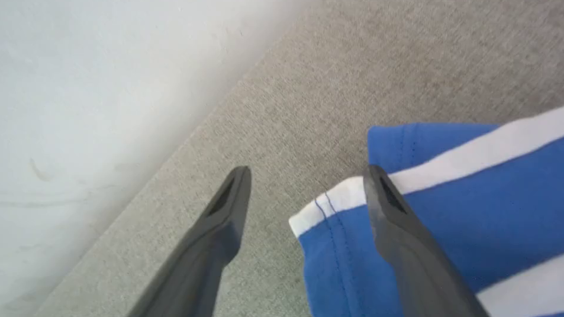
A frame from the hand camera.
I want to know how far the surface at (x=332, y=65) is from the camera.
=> about 0.161 meters
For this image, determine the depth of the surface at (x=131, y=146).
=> about 0.307 meters
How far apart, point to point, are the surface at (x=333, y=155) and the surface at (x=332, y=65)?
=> about 0.054 meters
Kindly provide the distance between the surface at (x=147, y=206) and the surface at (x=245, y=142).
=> about 0.085 meters
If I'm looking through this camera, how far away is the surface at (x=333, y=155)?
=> about 0.146 meters
